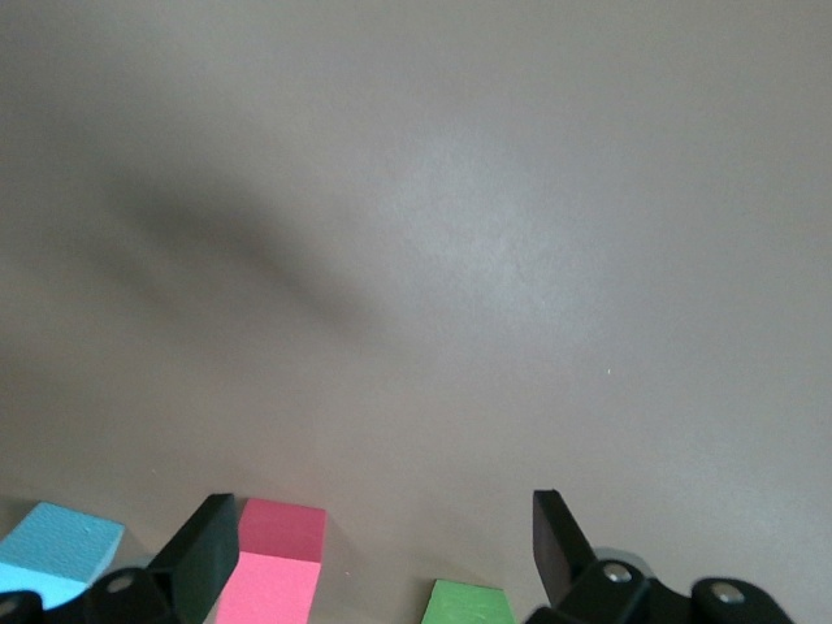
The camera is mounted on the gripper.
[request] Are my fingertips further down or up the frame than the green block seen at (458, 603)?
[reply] The fingertips are further up in the frame.
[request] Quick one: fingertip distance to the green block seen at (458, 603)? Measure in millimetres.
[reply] approx 279 mm
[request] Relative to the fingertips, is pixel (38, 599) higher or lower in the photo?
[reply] In the photo, pixel (38, 599) appears lower than the fingertips.
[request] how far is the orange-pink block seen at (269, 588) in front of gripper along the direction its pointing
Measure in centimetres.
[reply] The orange-pink block seen at (269, 588): 14.6 cm.
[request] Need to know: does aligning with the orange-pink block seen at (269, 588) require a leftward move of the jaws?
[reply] yes
